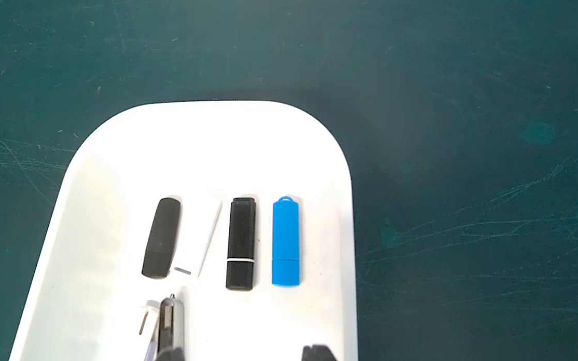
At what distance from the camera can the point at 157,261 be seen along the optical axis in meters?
0.229

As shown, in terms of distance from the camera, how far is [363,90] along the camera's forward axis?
0.289m

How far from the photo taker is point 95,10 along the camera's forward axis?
347 mm

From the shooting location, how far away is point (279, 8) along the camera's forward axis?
33.0 cm

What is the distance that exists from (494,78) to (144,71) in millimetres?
287

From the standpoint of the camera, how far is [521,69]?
289 mm

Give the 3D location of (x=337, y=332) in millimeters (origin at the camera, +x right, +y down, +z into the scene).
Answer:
(25, 79, 203)

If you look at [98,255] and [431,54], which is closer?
[98,255]

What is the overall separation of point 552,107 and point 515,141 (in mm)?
37

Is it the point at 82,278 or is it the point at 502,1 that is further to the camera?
the point at 502,1

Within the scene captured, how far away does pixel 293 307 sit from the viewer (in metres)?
0.225

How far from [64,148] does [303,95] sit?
0.212m

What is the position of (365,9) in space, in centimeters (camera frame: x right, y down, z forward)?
(6.4, -14.1, 32.3)

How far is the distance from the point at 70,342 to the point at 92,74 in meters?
0.231

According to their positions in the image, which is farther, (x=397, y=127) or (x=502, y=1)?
(x=502, y=1)

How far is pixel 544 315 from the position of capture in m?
0.222

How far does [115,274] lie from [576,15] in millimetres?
389

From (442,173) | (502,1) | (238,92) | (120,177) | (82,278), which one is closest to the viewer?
(82,278)

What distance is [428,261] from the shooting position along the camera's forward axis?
0.235 metres

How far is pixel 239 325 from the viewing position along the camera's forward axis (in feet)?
0.725

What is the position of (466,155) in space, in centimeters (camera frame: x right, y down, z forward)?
(11.8, -1.6, 26.3)

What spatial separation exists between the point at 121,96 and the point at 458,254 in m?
0.287

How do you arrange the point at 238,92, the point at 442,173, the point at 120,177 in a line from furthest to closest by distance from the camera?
the point at 238,92 > the point at 442,173 > the point at 120,177
